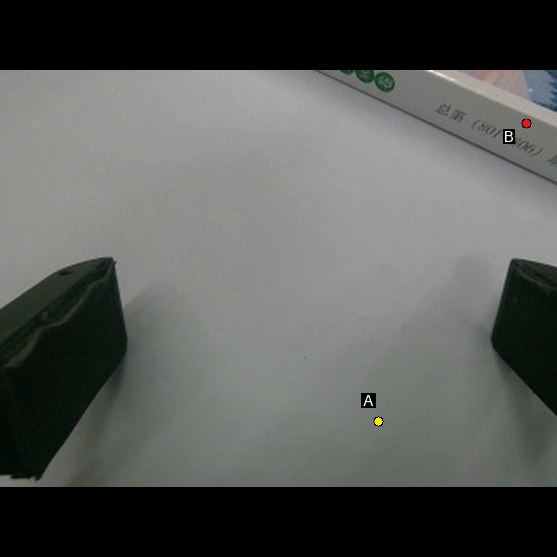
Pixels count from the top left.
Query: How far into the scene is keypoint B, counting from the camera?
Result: 10.5 centimetres
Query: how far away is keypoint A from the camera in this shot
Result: 8.7 centimetres
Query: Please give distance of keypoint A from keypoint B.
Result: 9.3 centimetres
